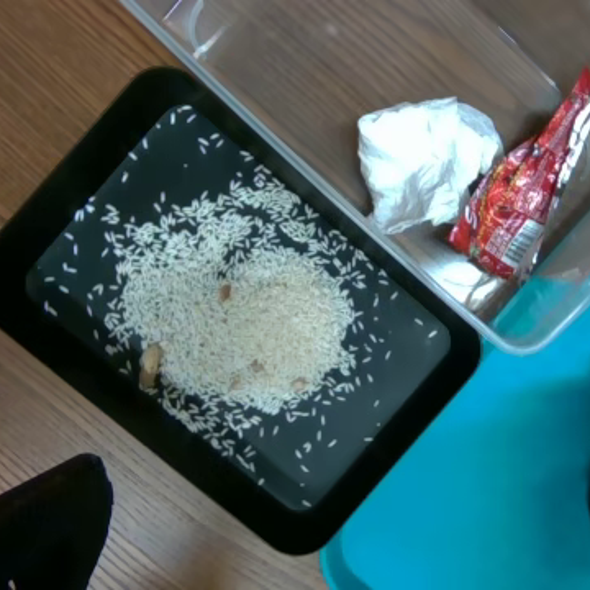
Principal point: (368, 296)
### in camera coordinates (x right, y forward, z up), what is the position of the white tissue? use cm.
3.5, 31.0, 9.0

### How is the red wrapper positioned relative to the camera? Give its x, y, z in cm, where the axes are x right, y forward, z up.
8.0, 32.8, 4.1

